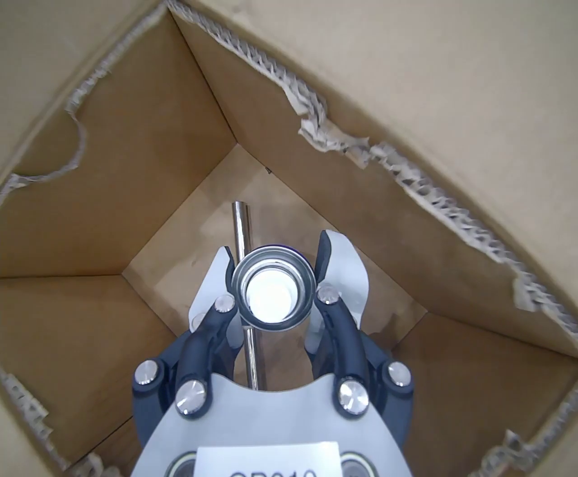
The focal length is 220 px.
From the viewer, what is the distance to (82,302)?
0.201m

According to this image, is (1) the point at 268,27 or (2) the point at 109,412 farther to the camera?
(2) the point at 109,412

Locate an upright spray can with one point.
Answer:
(271,288)

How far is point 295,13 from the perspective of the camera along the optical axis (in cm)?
9.2

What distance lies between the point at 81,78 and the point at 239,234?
0.551 feet

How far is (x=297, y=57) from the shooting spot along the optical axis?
9.2 centimetres

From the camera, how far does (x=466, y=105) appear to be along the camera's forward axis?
81 mm

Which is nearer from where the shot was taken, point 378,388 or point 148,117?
point 378,388

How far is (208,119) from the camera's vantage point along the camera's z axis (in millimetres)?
203

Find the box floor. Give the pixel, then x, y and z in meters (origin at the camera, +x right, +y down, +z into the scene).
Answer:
(280, 198), at (-0.001, -0.047, 0.250)

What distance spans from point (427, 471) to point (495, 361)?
74 millimetres

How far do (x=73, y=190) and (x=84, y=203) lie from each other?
0.017 m

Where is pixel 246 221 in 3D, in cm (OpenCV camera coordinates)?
(-3.9, -2.0, 24.3)

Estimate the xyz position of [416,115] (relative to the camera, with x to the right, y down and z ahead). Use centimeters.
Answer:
(5.5, -5.0, 8.3)

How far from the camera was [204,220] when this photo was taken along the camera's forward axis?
0.258 m

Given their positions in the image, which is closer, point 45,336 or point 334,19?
point 334,19

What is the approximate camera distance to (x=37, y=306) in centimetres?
16.5

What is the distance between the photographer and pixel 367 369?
0.068 m

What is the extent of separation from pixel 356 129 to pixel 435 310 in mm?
194

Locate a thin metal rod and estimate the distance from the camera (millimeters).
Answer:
(241,226), 239 millimeters
